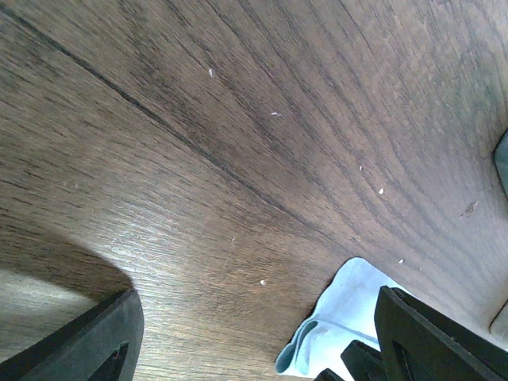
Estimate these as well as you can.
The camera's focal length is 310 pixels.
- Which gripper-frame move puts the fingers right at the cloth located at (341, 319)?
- The move is 5 centimeters right, 7 centimeters down and 6 centimeters forward.
